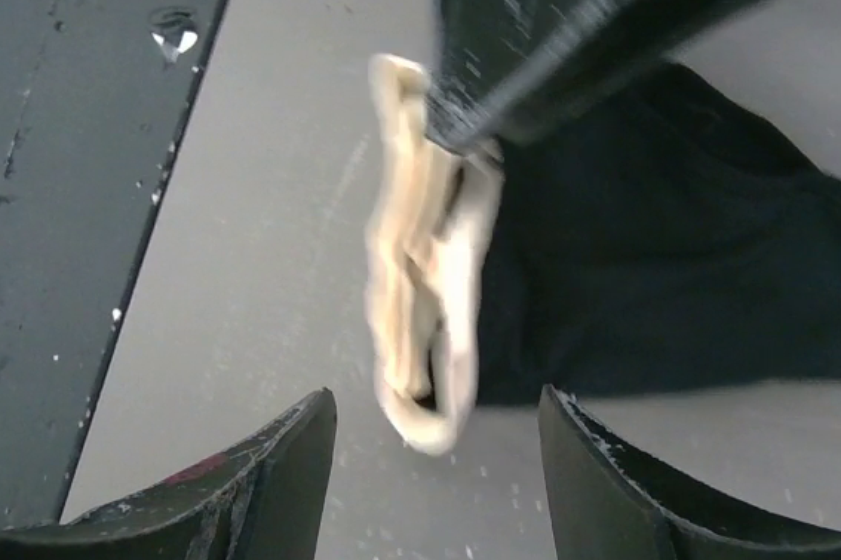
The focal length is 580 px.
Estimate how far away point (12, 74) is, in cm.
23.8
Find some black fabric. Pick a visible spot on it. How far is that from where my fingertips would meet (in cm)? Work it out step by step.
Where the fingertips would meet: pixel (436, 406), depth ≈ 14.9 cm
Black fabric: pixel (677, 252), depth ≈ 23.1 cm
Ahead = object depth - fingertip depth = 23.1 - 14.9 = 8.2 cm
Right of the fingertips ≈ 9.4 cm
Down from the fingertips ≈ -5.0 cm
Distance = sqrt(ahead^2 + right^2 + down^2) = sqrt(8.2^2 + 9.4^2 + (-5.0)^2) = 13.4 cm
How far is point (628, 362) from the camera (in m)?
0.236
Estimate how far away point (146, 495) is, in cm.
8.4
